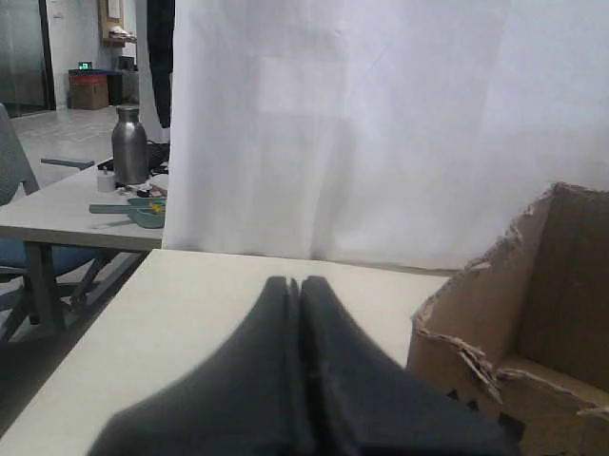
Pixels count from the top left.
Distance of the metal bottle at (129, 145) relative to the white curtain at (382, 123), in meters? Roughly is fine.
0.65 m.

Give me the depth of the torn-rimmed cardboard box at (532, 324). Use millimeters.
489 mm.

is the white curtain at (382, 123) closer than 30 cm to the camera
No.

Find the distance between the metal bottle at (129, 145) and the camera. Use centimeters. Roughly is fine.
108 cm.

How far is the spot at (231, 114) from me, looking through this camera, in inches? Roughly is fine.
26 in.

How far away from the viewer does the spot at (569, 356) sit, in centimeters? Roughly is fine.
47 cm.

